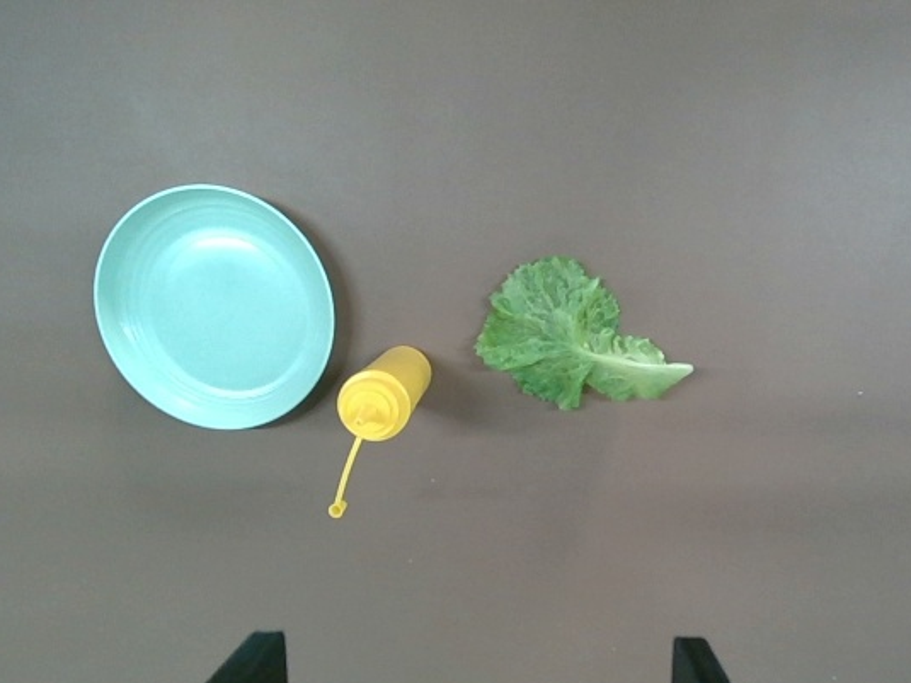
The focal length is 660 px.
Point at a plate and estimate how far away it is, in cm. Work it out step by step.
Position in the image: (211, 293)
Edge pixels: (213, 186), (213, 428)
Span in the image = 428 - 186 = 242 px
Actual span ≈ 19.9 cm
Distance from the camera = focal length * actual span / span in the image = 660 * 19.9 / 242 = 54.3 cm
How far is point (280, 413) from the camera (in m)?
0.56
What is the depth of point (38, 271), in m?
0.56
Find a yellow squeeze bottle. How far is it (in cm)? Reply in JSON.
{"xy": [378, 399], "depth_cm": 42.1}
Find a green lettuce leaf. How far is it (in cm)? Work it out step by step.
Position in the image: (549, 332)
Edge pixels: (503, 285), (625, 399)
Span in the image = sqrt((625 - 503)^2 + (399 - 285)^2) = 167 px
Actual span ≈ 13.9 cm
Distance from the camera = focal length * actual span / span in the image = 660 * 13.9 / 167 = 54.9 cm
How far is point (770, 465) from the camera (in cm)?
58.5
